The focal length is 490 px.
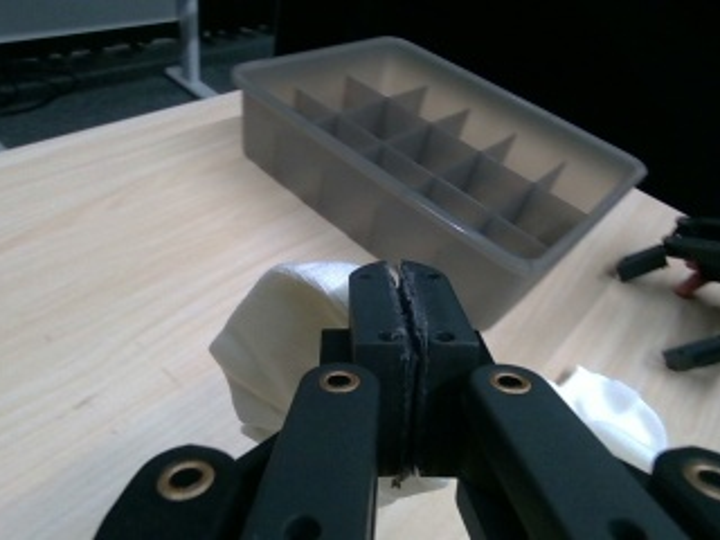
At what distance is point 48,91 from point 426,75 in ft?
5.334

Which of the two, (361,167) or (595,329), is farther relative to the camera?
(595,329)

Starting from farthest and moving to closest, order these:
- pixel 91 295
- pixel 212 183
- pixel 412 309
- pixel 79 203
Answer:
pixel 212 183, pixel 79 203, pixel 91 295, pixel 412 309

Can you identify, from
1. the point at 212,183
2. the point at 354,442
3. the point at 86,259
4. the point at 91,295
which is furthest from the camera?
the point at 212,183

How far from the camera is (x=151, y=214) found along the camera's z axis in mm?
377

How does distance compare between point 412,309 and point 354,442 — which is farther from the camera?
point 412,309

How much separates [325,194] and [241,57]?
1.959 metres

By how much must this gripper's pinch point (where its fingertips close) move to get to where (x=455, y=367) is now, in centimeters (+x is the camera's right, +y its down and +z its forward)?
(0.8, 1.0, -3.2)

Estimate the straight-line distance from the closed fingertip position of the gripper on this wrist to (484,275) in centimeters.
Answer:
22.3

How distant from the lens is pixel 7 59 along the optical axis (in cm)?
164.7

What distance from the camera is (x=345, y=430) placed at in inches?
2.43

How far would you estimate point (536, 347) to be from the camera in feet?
1.188

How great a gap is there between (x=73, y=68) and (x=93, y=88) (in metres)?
0.166

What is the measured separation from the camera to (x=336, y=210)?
0.398 m

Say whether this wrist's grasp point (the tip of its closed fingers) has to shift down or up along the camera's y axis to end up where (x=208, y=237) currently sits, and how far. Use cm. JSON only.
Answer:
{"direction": "up", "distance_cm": 3.2}

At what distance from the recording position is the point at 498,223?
383mm

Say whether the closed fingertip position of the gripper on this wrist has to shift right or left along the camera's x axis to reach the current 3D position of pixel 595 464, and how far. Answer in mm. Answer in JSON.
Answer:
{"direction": "right", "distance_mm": 19}

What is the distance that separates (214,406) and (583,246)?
368 millimetres

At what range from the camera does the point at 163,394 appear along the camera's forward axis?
0.275 m

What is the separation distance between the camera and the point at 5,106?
4.978ft

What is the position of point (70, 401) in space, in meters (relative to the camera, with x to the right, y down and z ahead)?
(-0.158, 0.072, 0.261)

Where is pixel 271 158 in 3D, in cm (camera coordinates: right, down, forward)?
(-7.9, -9.8, 42.8)

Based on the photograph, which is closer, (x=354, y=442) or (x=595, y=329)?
(x=354, y=442)

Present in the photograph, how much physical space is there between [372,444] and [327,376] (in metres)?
0.016

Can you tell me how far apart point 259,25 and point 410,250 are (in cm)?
233.2

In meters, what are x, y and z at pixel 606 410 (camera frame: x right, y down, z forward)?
(0.151, 0.086, 0.300)

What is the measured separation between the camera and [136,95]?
171.4 centimetres
